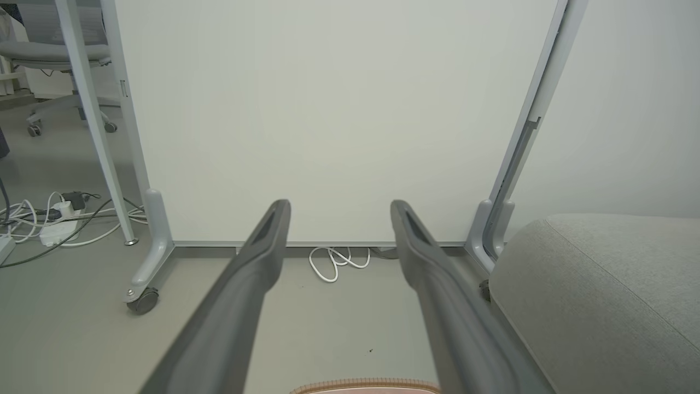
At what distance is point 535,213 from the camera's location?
34.42 inches

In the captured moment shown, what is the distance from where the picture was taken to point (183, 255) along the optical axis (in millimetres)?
819

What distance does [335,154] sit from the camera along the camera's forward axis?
2.303 ft

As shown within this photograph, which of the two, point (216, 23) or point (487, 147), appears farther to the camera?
point (487, 147)

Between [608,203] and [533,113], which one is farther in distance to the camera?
[608,203]

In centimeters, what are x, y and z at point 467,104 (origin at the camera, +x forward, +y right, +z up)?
(68.4, 30.2, 21.6)

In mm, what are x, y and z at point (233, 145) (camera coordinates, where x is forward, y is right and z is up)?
(660, -290, 107)

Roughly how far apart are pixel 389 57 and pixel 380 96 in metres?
0.087

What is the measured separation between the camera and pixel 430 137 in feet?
2.340

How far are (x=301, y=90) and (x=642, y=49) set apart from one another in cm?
89.7

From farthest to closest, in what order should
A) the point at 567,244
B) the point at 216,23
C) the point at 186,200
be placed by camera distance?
the point at 186,200 > the point at 216,23 > the point at 567,244

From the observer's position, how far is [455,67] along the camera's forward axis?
2.097 ft

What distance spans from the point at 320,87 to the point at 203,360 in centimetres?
63.4

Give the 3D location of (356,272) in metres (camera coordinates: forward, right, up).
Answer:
(0.834, 0.021, -0.262)

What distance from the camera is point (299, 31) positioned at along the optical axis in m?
0.569

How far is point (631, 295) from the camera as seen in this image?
370mm

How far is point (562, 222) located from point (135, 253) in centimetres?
114.4

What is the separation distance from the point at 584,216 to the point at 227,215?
0.863m

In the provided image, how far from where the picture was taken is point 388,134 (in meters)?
0.697

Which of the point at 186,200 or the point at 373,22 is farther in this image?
the point at 186,200

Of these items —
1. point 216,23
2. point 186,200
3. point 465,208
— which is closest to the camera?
point 216,23

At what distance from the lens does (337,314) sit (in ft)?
2.261

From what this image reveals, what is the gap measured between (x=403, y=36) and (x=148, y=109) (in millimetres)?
605
